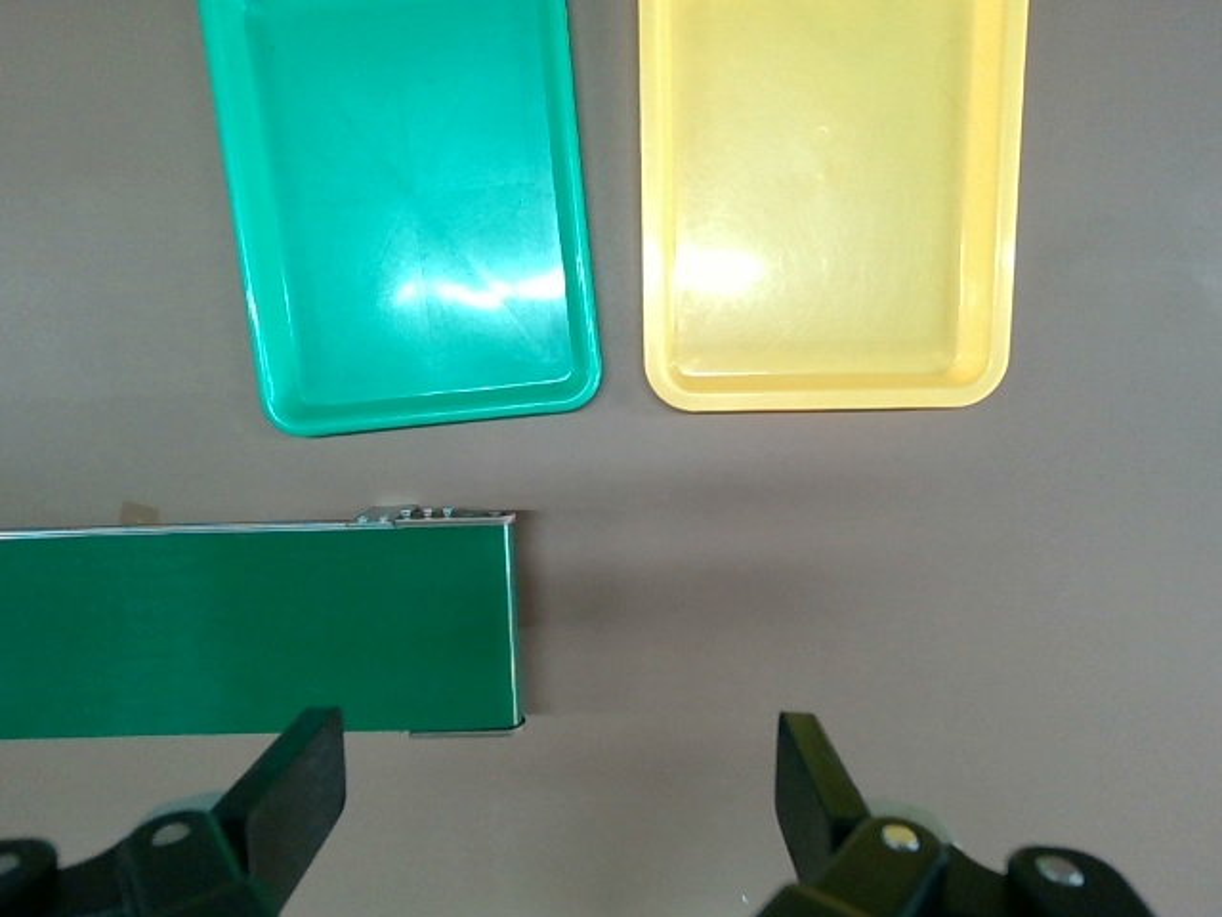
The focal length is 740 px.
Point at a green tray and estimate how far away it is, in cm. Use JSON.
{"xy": [401, 153], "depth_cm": 54.2}
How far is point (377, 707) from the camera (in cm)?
52.7
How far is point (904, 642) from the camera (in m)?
0.589
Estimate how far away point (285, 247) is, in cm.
55.2
